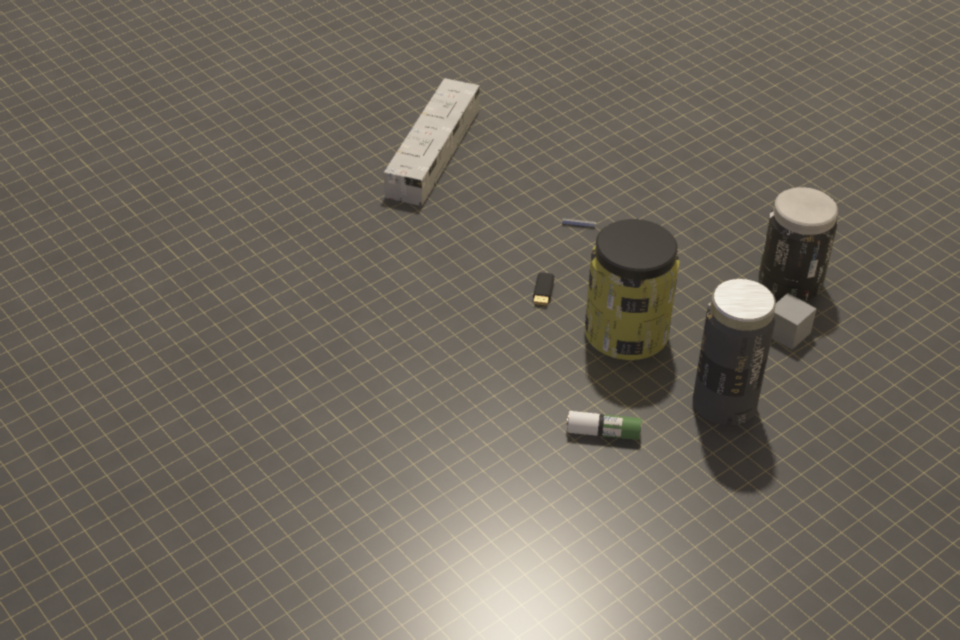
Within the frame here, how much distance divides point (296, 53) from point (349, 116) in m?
0.162

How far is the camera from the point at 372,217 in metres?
1.654

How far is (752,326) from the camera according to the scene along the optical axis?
1.331 m

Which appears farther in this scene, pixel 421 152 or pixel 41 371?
pixel 421 152

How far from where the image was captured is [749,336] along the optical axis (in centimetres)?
133.7

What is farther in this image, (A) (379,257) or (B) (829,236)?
(A) (379,257)

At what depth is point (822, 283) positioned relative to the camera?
5.099 feet

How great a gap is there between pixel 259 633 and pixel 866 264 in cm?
78.8

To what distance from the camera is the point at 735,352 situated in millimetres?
1350

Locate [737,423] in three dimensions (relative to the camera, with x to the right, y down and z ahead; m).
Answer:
(0.250, 0.101, 1.416)

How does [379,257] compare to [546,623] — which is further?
[379,257]

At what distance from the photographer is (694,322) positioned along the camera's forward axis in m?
1.533

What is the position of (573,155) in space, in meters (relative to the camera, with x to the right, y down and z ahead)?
(0.112, -0.197, 1.747)

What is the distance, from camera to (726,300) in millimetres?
1344

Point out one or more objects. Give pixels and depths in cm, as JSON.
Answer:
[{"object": "block", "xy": [792, 321], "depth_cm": 148.5}]

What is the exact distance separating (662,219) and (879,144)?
1.040 ft

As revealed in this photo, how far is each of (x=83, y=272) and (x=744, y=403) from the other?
71.7cm

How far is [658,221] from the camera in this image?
165.7cm
